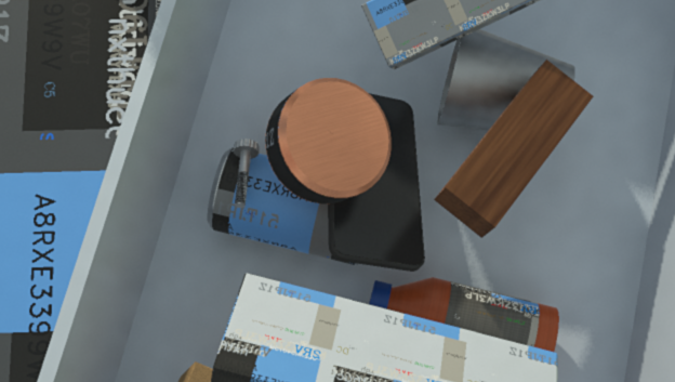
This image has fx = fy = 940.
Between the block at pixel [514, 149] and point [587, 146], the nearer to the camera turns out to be the block at pixel [514, 149].
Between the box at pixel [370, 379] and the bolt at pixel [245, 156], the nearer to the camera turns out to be the box.
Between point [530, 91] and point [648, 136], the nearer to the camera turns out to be point [530, 91].
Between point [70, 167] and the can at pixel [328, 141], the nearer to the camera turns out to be the can at pixel [328, 141].
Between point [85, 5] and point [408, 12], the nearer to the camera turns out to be point [408, 12].
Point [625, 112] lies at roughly 791mm from the camera.
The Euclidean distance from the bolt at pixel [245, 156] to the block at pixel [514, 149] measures 195mm.
